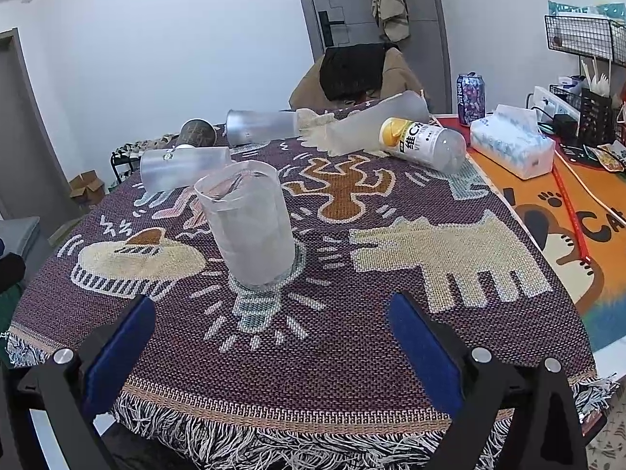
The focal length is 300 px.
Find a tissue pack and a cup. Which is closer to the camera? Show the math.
Tissue pack: at (510, 147), depth ≈ 32.0 cm
Cup: at (249, 233), depth ≈ 22.8 cm
Compare the depths: 22.8 < 32.0
Closer to the camera: cup
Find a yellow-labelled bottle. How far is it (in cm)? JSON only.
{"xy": [422, 145], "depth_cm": 36.3}
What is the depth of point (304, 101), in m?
1.191
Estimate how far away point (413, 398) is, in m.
0.147
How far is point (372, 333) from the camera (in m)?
0.201
